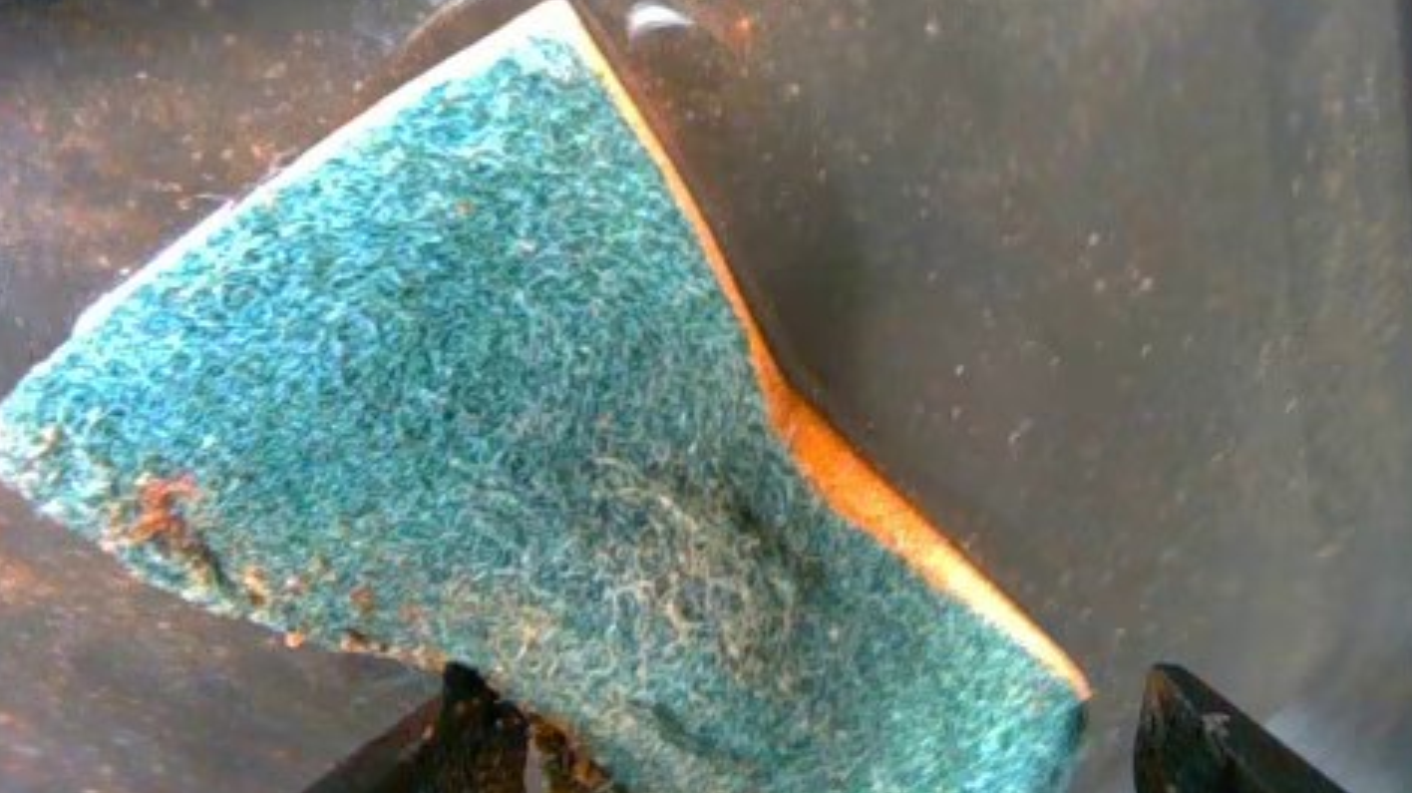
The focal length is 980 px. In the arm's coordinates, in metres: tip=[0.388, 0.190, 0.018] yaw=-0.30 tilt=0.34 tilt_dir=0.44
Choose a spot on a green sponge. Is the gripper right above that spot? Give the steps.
Green sponge: at (420, 423)
Spot straight below the gripper: (764, 594)
Offset right in the picture ≈ -0.035 m
Offset up in the picture ≈ 0.031 m
Picture right, in the arm's axes = (cos(yaw), sin(yaw)) = (cos(-0.30), sin(-0.30)) = (0.955, -0.296)
Picture up, in the arm's axes = (-sin(yaw), cos(yaw)) = (0.296, 0.955)
Move = offset right × picture right + offset up × picture up = -0.035 × (0.955, -0.296) + 0.031 × (0.296, 0.955) = (-0.024, 0.040) m
Goal = tip + move = (0.388, 0.190) + (-0.024, 0.040) = (0.364, 0.230) m
Distance to move = √((-0.024)² + 0.040²) = 0.047 m
Lined up (within 0.02 m)? 0.047 ≥ 0.02, so no
